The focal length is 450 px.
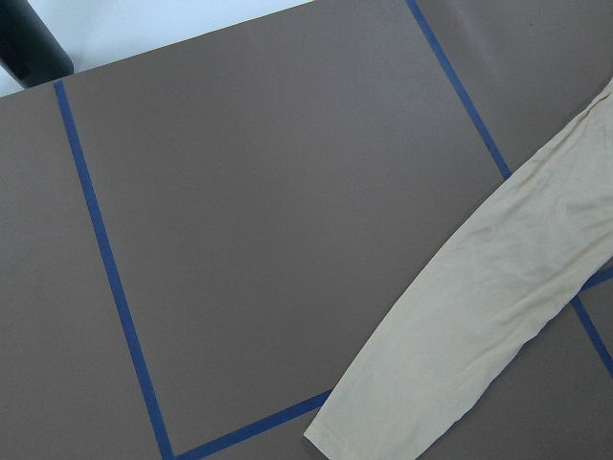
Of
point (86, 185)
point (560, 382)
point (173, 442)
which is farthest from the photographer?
point (86, 185)

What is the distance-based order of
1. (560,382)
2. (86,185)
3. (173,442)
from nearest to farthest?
(173,442), (560,382), (86,185)

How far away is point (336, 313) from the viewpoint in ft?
1.356

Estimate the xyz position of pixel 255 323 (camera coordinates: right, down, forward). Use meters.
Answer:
(-0.047, 0.083, 0.408)

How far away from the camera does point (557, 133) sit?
474 millimetres

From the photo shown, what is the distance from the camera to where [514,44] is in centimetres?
50.1

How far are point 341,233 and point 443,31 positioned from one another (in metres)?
0.266

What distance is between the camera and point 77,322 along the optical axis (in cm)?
40.1

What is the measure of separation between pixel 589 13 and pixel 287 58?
0.359 metres

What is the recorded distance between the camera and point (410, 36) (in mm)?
497

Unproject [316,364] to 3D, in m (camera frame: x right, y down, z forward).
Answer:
(0.009, 0.119, 0.401)

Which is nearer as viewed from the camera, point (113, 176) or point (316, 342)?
point (316, 342)

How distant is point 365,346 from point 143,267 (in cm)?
21.8

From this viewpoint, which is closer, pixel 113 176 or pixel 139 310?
pixel 139 310

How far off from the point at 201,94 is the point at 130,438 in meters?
0.334

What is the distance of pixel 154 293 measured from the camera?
1.348 feet

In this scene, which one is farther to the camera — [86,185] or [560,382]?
[86,185]

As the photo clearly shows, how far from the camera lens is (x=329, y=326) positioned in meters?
0.410

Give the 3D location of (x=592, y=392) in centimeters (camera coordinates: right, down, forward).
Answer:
(26.0, 14.6, 40.4)

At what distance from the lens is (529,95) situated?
48.4 cm

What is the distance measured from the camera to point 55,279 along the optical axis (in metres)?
0.410

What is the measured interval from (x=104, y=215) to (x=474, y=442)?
1.303 feet

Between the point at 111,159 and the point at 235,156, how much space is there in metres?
0.122
